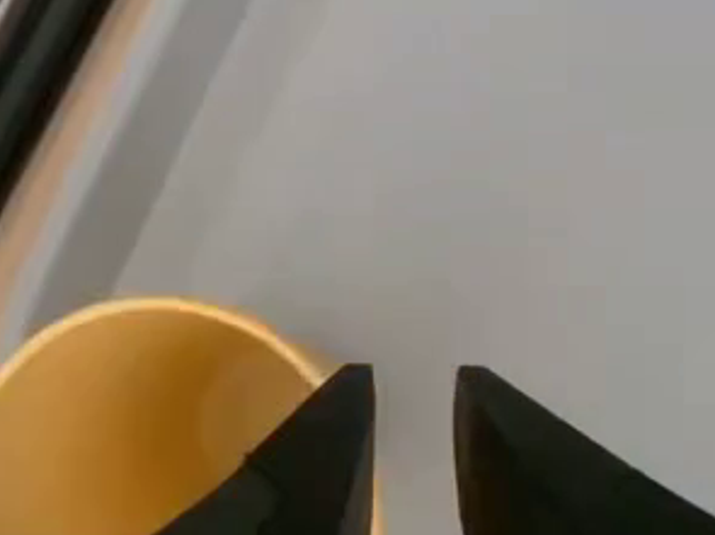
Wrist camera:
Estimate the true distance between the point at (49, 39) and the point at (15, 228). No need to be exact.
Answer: about 62 mm
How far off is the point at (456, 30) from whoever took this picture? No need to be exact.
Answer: about 241 mm
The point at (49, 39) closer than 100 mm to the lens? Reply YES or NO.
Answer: NO
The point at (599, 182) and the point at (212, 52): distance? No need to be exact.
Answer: about 126 mm
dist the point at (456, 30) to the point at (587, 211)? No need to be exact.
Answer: about 68 mm
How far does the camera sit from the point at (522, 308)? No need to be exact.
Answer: about 237 mm
